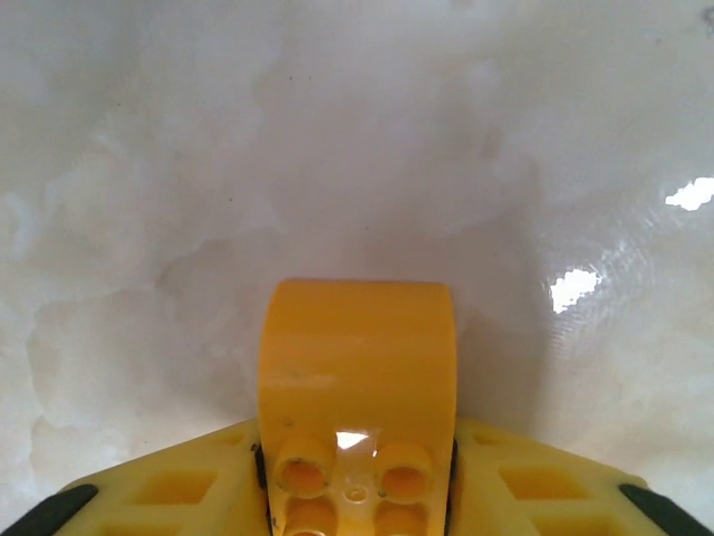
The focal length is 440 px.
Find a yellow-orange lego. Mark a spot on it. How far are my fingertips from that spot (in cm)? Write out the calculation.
Where the fingertips would meet: pixel (360, 438), depth ≈ 9.3 cm
Yellow-orange lego: pixel (358, 369), depth ≈ 7.0 cm
Ahead = object depth - fingertip depth = 7.0 - 9.3 = -2.3 cm
Right of the fingertips ≈ 0.0 cm
Down from the fingertips ≈ -2.0 cm
Straight-line distance = sqrt(ahead^2 + right^2 + down^2) = sqrt((-2.3)^2 + 0.0^2 + (-2.0)^2) = 3.0 cm
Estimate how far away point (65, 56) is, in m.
0.07
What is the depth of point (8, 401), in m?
0.10
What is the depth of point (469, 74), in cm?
6.6
